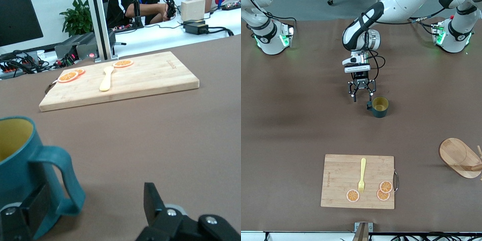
Q: What lateral offset do the fingertips have to make up to be aligned with the cutting board at <147, 81>?
A: Probably 9.3cm right.
Q: How far should I advance the hand so its fingertips are level with the cutting board at <147, 81>?
A: 26.5cm forward.
